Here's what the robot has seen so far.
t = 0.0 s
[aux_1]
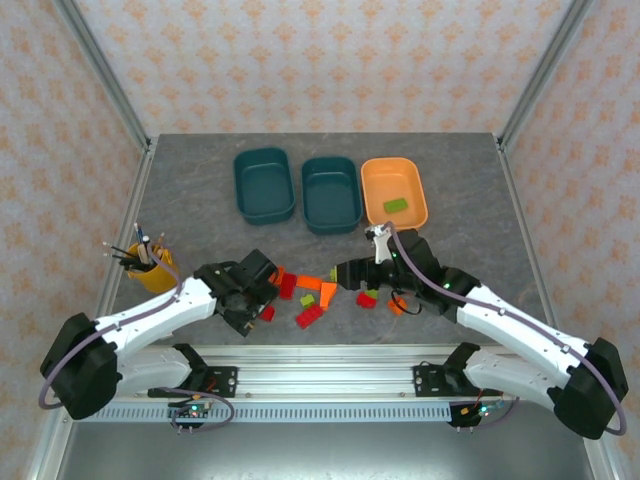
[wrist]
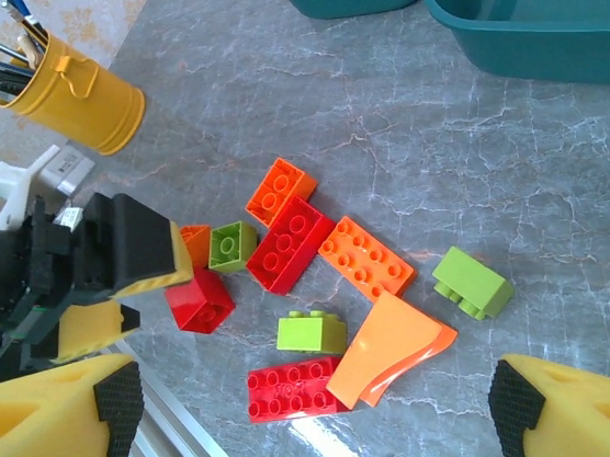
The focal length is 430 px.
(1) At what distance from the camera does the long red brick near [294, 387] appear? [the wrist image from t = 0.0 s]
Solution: 0.264 metres
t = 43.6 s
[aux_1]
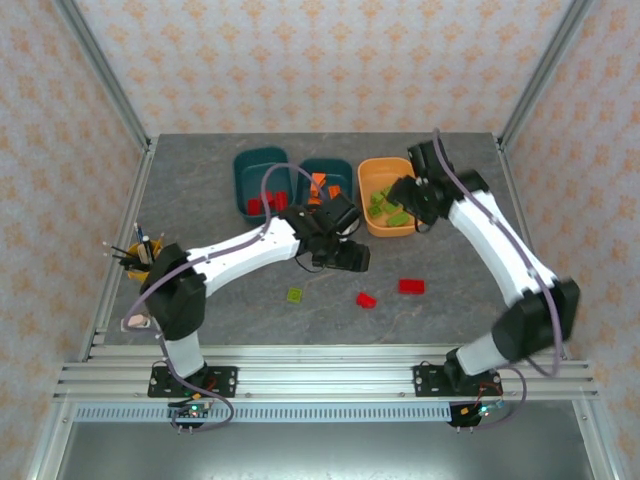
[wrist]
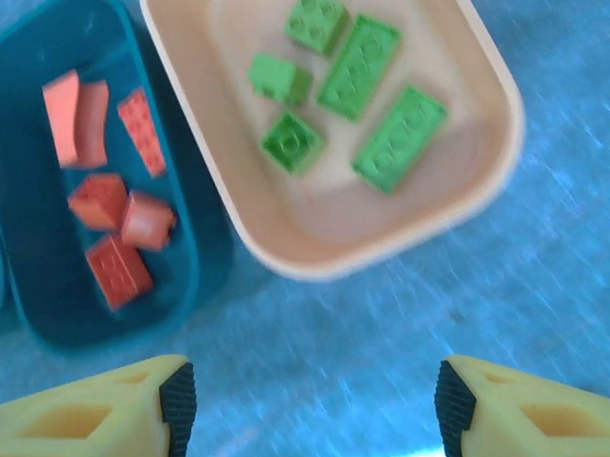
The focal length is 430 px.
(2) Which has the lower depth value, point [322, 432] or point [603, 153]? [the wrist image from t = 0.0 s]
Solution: point [603, 153]
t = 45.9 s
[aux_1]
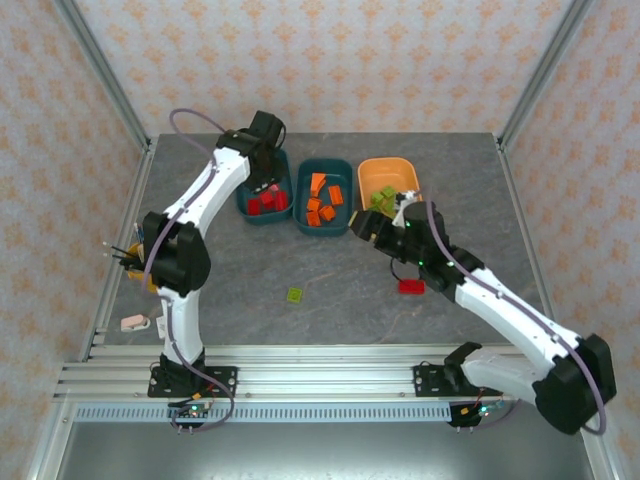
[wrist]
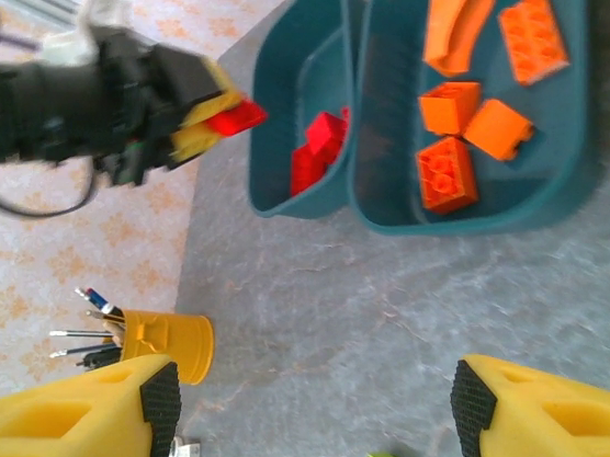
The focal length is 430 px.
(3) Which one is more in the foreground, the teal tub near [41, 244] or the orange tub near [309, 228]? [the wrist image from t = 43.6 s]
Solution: the orange tub
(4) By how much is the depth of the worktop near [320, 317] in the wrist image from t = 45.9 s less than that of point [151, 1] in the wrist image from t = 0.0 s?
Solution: 0.166 metres
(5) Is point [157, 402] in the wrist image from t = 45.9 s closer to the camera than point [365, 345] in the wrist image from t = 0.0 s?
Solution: yes
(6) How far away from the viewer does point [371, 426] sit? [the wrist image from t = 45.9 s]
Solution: 0.344 metres
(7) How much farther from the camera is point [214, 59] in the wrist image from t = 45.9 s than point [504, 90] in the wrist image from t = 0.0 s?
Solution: 0.542 metres
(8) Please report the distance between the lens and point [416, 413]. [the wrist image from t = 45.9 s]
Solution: 0.315 metres
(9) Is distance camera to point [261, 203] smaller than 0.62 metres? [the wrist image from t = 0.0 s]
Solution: yes
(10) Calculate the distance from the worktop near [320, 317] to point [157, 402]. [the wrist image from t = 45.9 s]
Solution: 0.342 metres
